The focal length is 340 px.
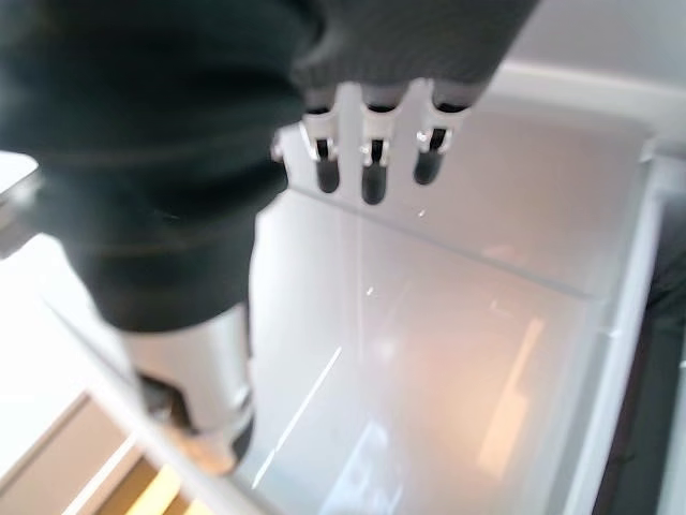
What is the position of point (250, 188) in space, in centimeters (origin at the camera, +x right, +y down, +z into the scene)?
(-1.4, -1.6, 6.1)

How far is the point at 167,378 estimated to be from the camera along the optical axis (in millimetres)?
72

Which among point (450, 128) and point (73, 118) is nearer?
point (73, 118)

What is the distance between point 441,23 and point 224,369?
0.083 meters

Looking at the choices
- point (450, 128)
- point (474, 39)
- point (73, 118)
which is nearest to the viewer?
point (73, 118)

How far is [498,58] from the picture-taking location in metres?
0.075

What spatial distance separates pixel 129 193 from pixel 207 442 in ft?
0.215

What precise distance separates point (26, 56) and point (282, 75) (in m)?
0.034

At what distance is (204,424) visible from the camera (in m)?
0.083

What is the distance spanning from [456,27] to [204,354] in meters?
0.082

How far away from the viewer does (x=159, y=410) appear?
0.079 metres

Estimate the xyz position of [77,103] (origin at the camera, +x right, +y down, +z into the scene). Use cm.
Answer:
(-3.3, -2.3, 4.5)

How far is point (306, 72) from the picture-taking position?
0.070 m

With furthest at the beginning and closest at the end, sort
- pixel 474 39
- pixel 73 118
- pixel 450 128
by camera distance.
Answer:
pixel 450 128 → pixel 474 39 → pixel 73 118

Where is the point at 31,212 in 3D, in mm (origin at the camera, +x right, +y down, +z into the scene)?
(-47, -10, 54)

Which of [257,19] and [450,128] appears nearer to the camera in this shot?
[257,19]

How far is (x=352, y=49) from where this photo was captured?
0.216ft

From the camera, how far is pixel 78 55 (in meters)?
0.043

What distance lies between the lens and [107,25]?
41 mm

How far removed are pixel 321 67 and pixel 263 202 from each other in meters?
0.031

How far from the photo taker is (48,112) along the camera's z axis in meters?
0.045

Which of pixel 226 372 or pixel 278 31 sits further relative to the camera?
pixel 226 372
